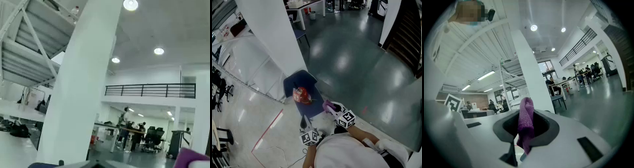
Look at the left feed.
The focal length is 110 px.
What's the as-the-crow-flies distance from the purple cloth located at <188, 161> to pixel <29, 23>?

Roughly 0.983 metres in a straight line.

Estimate depth: the purple cloth located at <188, 161>.

Maybe 0.134 metres.

Quick sanity check: pixel <176, 21> more than 10 metres out from the camera?

no

Compute the depth of pixel <85, 36> in camera coordinates.

Looks like 0.705 metres.

Please report the distance between the lens and pixel <51, 65>.

Maybe 0.749 metres.

